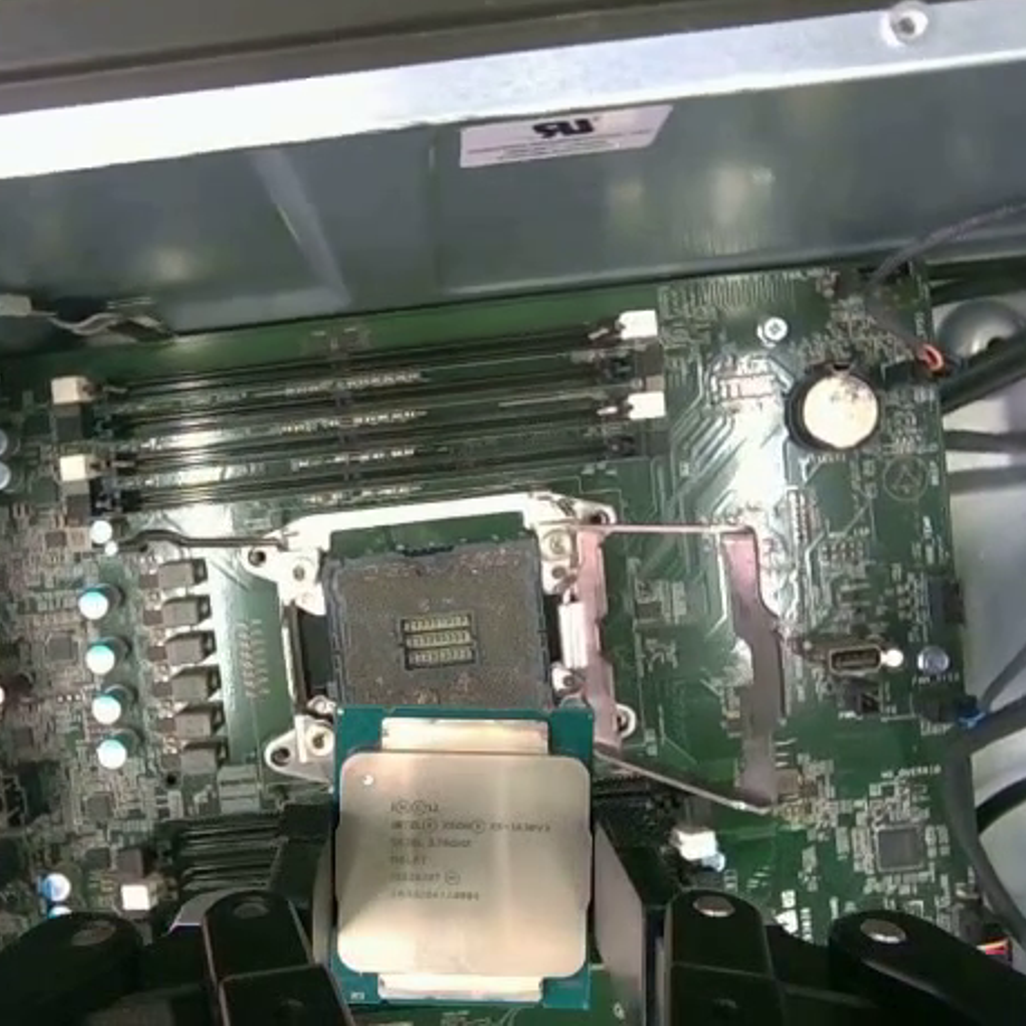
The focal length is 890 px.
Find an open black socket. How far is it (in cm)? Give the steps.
Position in the image: (437, 635)
Edges: (332, 639), (544, 621)
Size in the image = √((544 − 332)² + (639 − 621)²) = 213 px
Physical size ≈ 5.8 cm
Distance from the camera = focal length × physical size / size in the image = 890 × 5.8 / 213 = 24.2 cm
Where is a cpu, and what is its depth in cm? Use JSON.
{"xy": [463, 866], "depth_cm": 14.4}
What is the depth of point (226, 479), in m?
0.245
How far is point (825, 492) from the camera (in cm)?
24.3
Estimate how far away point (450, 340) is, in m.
0.242
